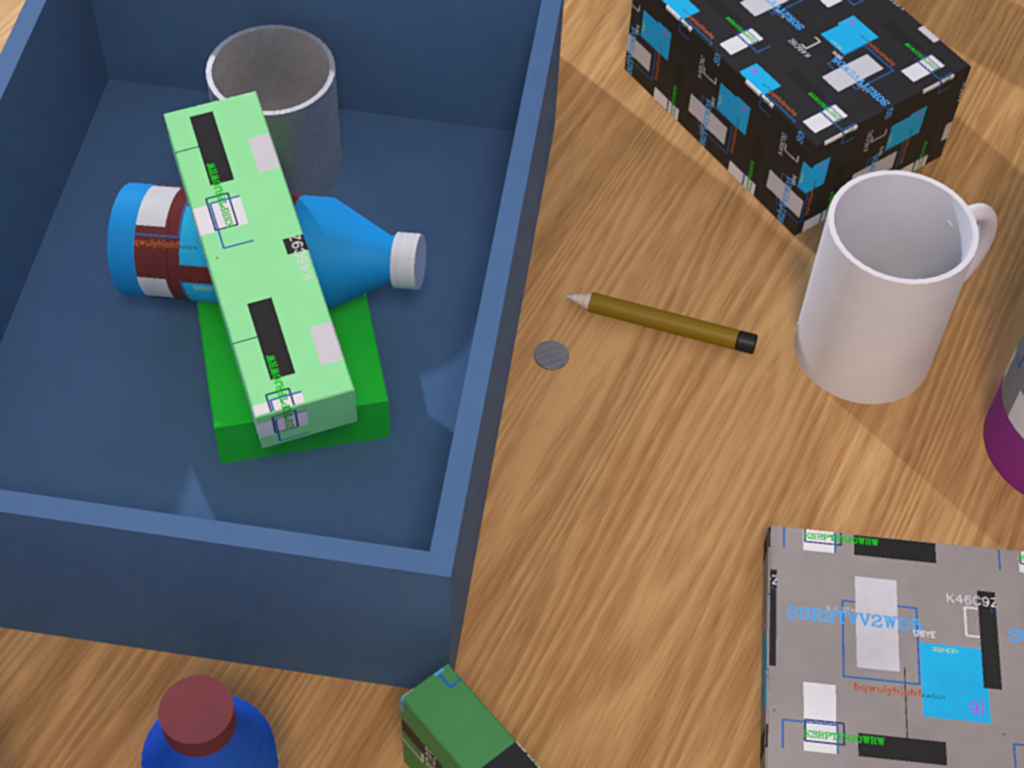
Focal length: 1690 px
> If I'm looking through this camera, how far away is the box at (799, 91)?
39.1 inches
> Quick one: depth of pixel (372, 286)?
35.7 inches
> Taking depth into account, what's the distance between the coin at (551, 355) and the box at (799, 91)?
8.5 inches
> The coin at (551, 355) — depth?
38.2 inches
